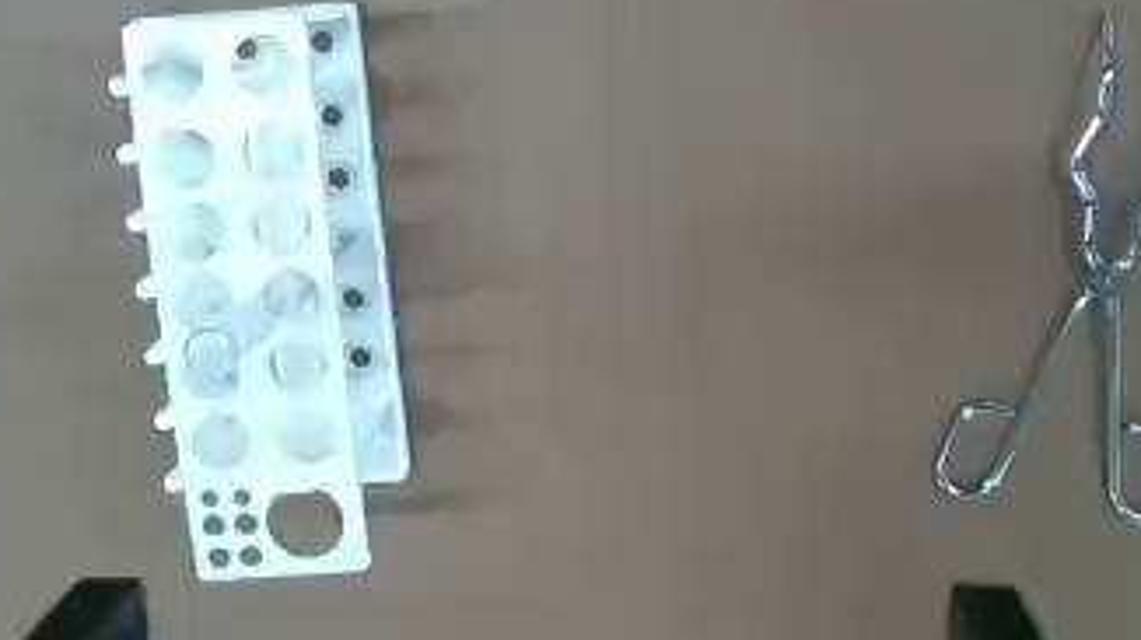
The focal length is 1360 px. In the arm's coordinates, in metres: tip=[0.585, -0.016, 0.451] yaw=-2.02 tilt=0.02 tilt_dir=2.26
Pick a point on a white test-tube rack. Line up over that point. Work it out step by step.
White test-tube rack: at (257, 292)
Going straight down, the gripper lands at: (635, 131)
Offset right in the image ≈ -0.144 m
Offset up in the image ≈ -0.049 m
Image right, in the arm's axes = (cos(yaw), sin(yaw)) = (cos(-2.02), sin(-2.02)) = (-0.434, -0.901)
Image up, in the arm's axes = (-sin(yaw), cos(yaw)) = (0.901, -0.434)
Move = offset right * image right + offset up * image up = -0.144 * (-0.434, -0.901) + (-0.049) * (0.901, -0.434) = (0.018, 0.151) m
Goal = tip + move = (0.585, -0.016) + (0.018, 0.151) = (0.603, 0.135) m
Length of the move = sqrt(0.018^2 + 0.151^2) = 0.152 m
Lined up before moving (within 0.02 m)? 0.152 >= 0.02, so no
